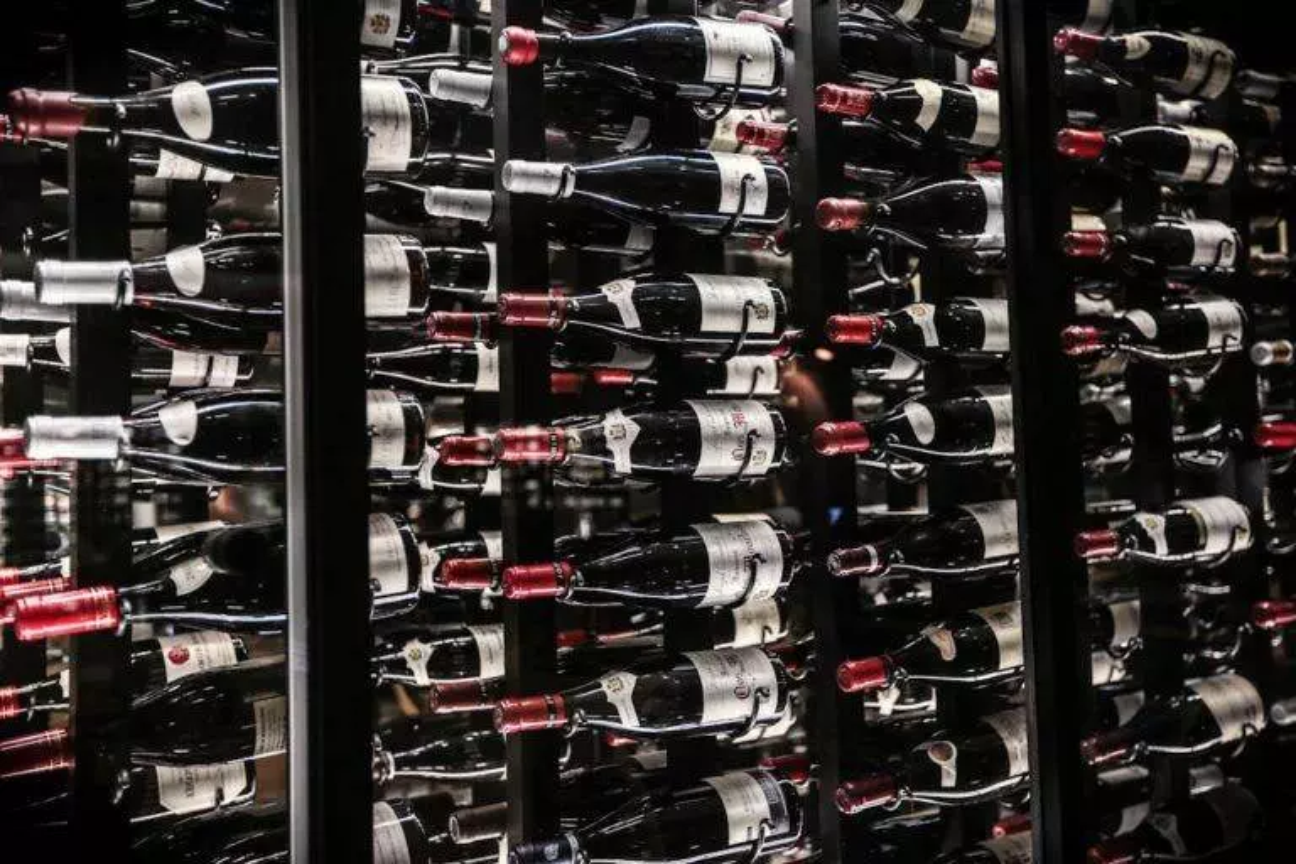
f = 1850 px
Along the viewing direction, how far away is the white bottle label at <385, 124>? Roughly is fine. Reply in plain English.
Answer: From the viewpoint of this photo, the white bottle label at <385, 124> is 1.5 meters away.
Next: the bottle label at <199, 785> or the spot at <900, 37>, which is closer to the camera? Reply in plain English.
Answer: Between the bottle label at <199, 785> and the spot at <900, 37>, the one that comes first in depth is the bottle label at <199, 785>.
Which is the more distant of the wine bottle at <669, 571> and the burgundy foil capsule at <66, 613>? Reply in plain English.
Answer: Depth comparison of the wine bottle at <669, 571> and the burgundy foil capsule at <66, 613>: the farther is the wine bottle.
